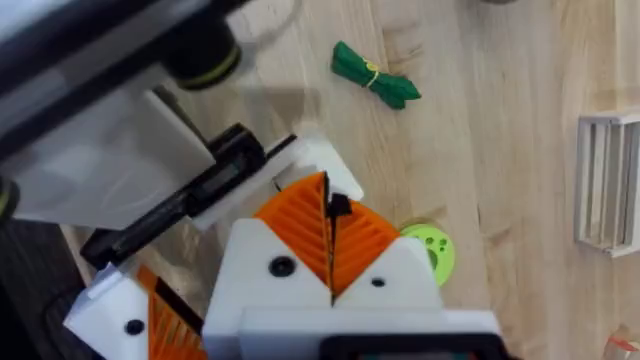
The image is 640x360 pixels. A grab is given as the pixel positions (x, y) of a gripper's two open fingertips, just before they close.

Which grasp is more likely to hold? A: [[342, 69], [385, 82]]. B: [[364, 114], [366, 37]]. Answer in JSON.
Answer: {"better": "B", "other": "too_narrow"}

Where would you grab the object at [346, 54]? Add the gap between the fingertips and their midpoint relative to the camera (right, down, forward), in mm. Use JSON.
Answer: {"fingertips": [[360, 97], [379, 60]], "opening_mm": 44, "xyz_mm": [48, -101, 390]}

